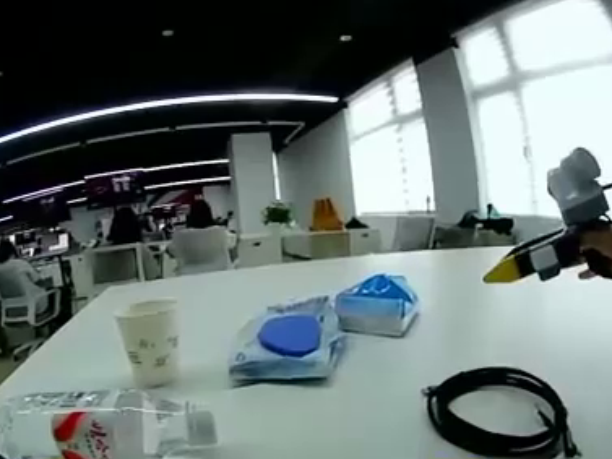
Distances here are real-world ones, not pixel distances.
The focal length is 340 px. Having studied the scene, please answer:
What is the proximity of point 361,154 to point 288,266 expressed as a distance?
3841mm

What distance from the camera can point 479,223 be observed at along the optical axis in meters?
2.397

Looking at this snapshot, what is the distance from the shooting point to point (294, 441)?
22.3cm

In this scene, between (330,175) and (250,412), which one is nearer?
(250,412)

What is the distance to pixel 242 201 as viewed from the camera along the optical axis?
5.452 metres

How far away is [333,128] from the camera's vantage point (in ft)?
17.011

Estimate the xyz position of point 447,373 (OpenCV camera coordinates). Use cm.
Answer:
(15.5, 14.3, 32.0)

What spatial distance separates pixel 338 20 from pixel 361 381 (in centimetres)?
353.2

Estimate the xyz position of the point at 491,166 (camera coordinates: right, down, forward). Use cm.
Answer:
(162.7, -63.2, 269.9)

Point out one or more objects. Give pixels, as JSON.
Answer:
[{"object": "water bottle", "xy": [111, 435]}]

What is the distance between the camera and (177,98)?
153.62 inches

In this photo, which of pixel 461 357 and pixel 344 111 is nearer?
pixel 461 357

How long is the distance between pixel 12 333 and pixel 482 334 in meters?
3.628

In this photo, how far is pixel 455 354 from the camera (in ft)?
1.205

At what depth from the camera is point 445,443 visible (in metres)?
0.205

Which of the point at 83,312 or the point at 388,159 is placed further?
the point at 388,159

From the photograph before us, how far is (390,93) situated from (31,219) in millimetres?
5252

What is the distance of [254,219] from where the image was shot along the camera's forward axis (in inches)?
215.69
